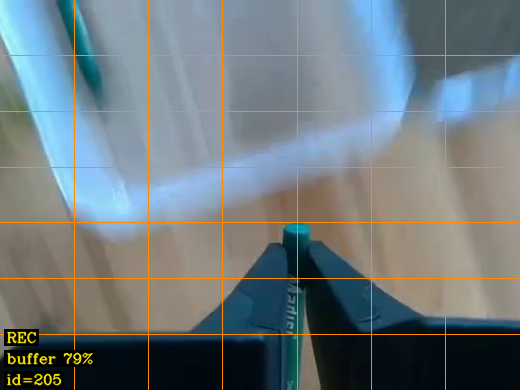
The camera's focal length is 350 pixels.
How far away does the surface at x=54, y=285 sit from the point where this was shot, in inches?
6.9 inches
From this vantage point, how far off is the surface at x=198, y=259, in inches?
6.8 inches
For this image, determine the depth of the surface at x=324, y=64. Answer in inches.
7.0 inches
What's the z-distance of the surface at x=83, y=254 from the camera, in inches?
6.9 inches
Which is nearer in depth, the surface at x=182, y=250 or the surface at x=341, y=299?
The surface at x=341, y=299
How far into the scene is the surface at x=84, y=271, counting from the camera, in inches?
6.9 inches
